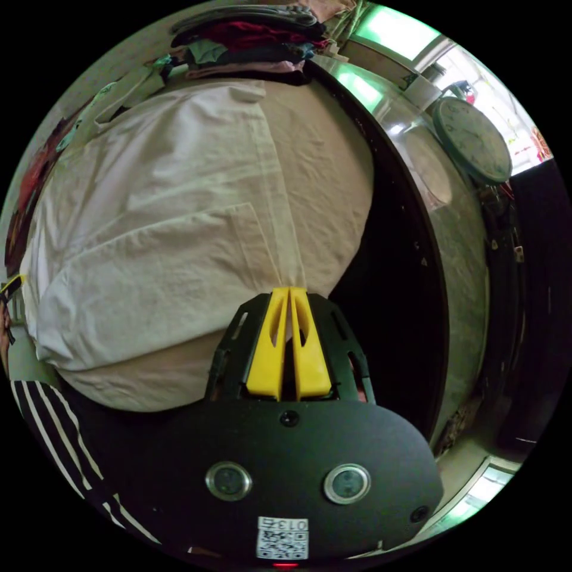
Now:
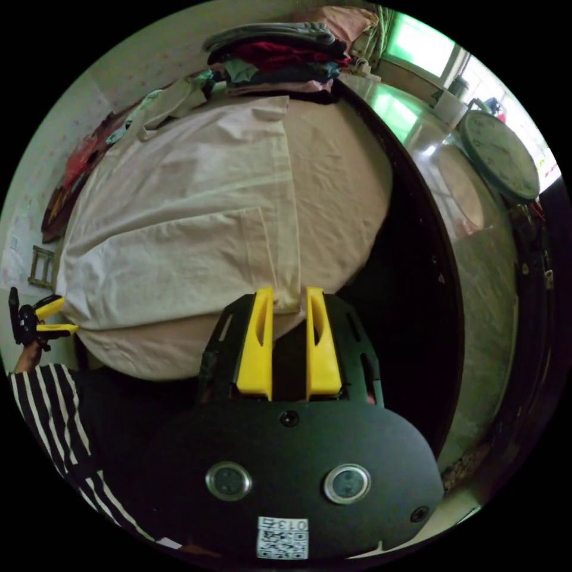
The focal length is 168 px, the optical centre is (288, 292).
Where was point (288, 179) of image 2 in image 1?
[277, 170]
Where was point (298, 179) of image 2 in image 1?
[285, 168]
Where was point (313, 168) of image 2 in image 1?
[298, 157]
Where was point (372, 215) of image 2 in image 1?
[360, 205]
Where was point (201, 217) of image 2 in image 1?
[180, 220]
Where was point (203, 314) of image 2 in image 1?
[208, 334]
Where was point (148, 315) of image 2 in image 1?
[140, 345]
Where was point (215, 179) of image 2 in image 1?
[189, 172]
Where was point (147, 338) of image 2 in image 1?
[146, 370]
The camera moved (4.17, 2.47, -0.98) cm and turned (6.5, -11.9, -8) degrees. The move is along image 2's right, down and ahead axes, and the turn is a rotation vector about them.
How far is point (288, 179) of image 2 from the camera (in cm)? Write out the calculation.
Same point in image 1: (277, 170)
Lens distortion: too large to triangulate
Estimated depth ≈ 20.5 cm
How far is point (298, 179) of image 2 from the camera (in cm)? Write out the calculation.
Same point in image 1: (285, 168)
Lens distortion: too large to triangulate
Estimated depth ≈ 20.6 cm
